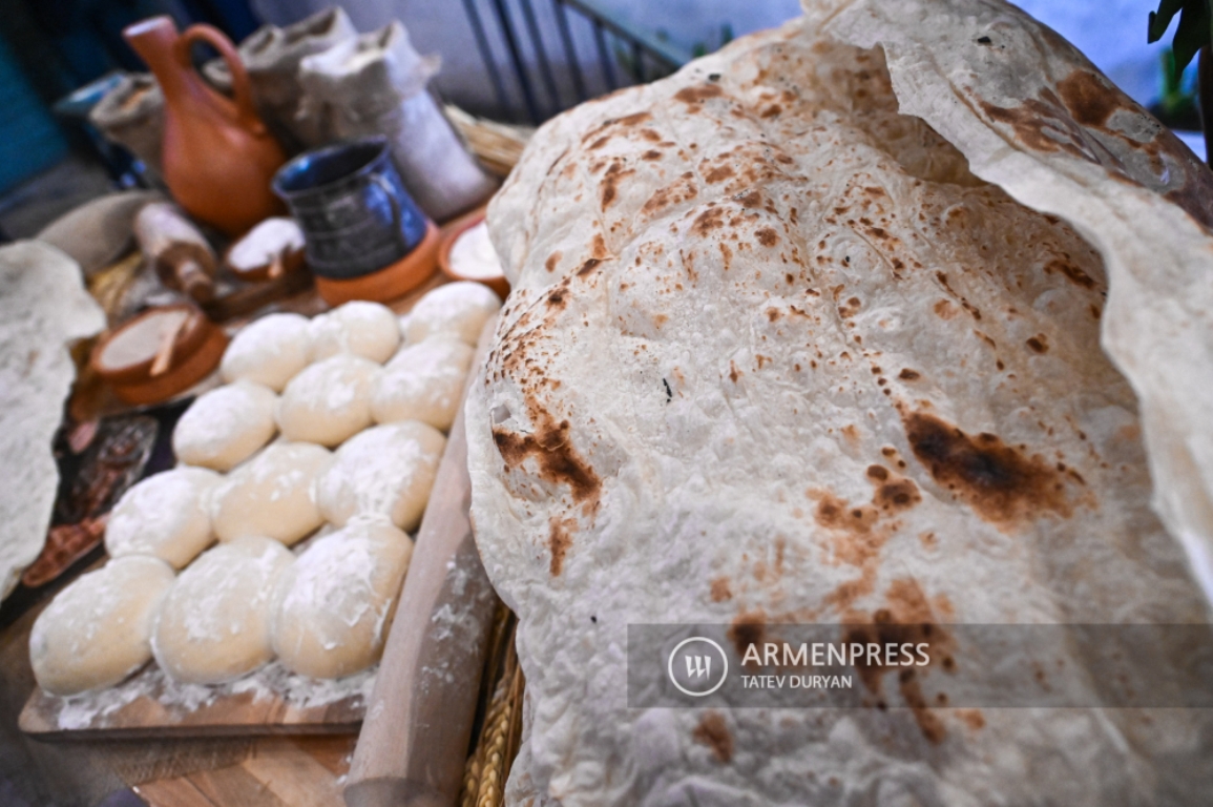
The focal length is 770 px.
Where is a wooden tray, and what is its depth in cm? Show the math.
Location: (215, 703)
Opposite edges: (91, 739), (444, 276)
Apparent size = sqrt((444 - 91)**2 + (739 - 276)**2) = 582 px
Real size ~ 36.0 cm
Distance = focal length * real size / apparent size = 770 * 36.0 / 582 = 47.6 cm
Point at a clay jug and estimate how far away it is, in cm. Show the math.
Location: (210, 131)
Opposite edges: (162, 17), (249, 228)
Apparent size = sqrt((249 - 162)**2 + (228 - 17)**2) = 228 px
Real size ~ 23.8 cm
Distance = focal length * real size / apparent size = 770 * 23.8 / 228 = 80.4 cm
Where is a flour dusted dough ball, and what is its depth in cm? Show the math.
Location: (339, 600)
Opposite edges: (296, 671), (385, 523)
Apparent size = sqrt((385 - 296)**2 + (671 - 523)**2) = 173 px
Real size ~ 10.5 cm
Distance = focal length * real size / apparent size = 770 * 10.5 / 173 = 46.7 cm
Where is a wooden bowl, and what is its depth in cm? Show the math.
Location: (145, 346)
Opposite edges: (96, 373), (226, 334)
Apparent size = sqrt((226 - 96)**2 + (373 - 334)**2) = 136 px
Real size ~ 12.2 cm
Distance = focal length * real size / apparent size = 770 * 12.2 / 136 = 69.1 cm
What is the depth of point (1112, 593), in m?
0.281
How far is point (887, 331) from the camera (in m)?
0.342
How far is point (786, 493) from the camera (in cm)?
32.2
